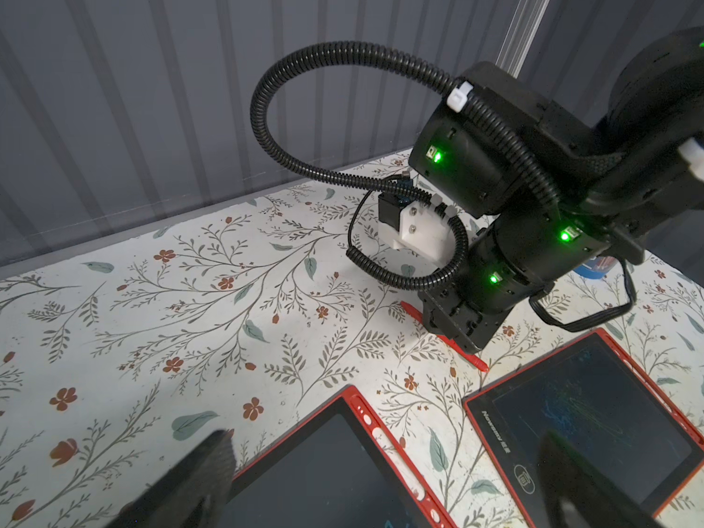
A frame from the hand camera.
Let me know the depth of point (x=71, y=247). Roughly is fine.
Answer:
38 centimetres
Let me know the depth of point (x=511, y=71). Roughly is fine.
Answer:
61 centimetres
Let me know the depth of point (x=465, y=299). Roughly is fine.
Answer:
24 centimetres
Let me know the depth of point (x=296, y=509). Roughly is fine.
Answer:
23 centimetres
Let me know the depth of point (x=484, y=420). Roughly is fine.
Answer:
28 centimetres
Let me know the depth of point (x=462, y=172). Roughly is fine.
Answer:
17 centimetres
